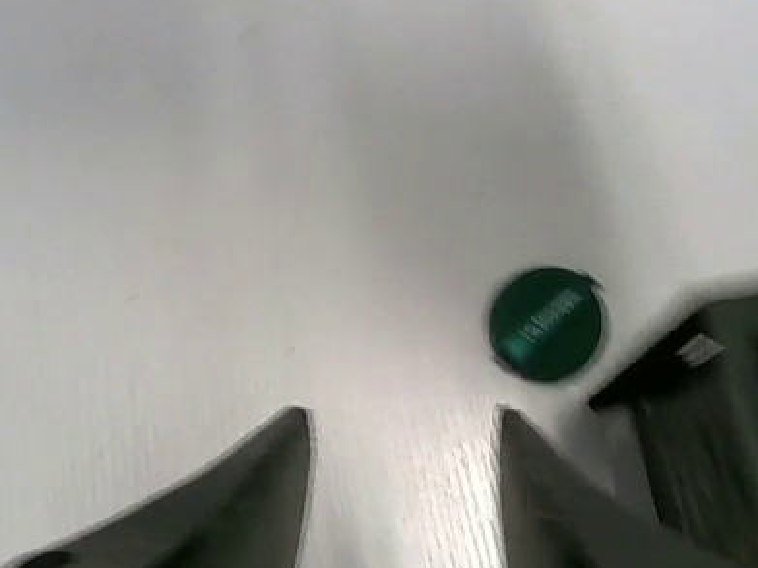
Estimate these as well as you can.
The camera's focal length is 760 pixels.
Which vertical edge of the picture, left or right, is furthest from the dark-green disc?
left
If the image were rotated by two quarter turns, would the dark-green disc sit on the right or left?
left
